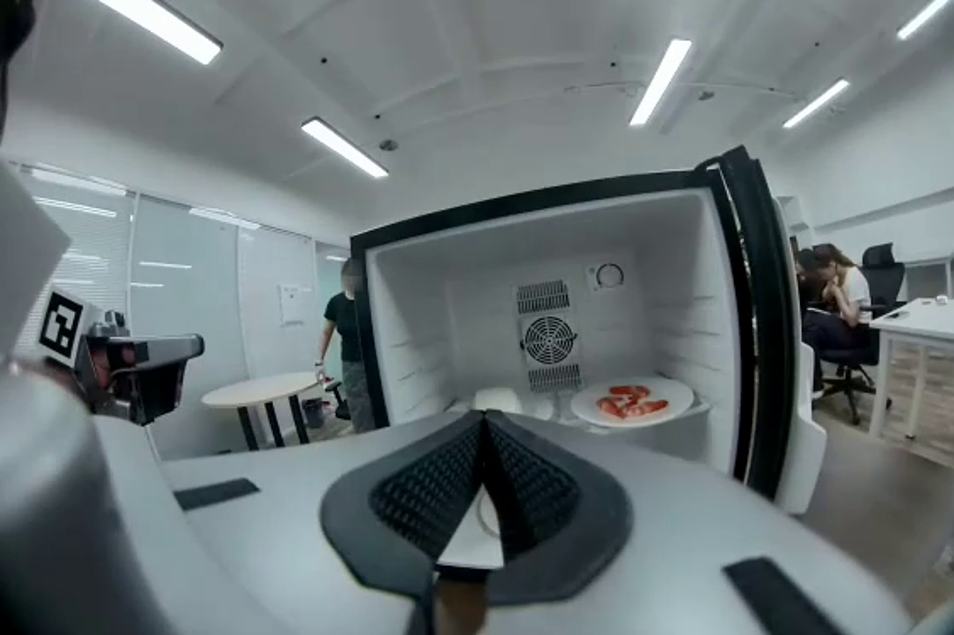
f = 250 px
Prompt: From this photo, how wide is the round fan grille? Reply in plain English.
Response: Something like 8.4 centimeters.

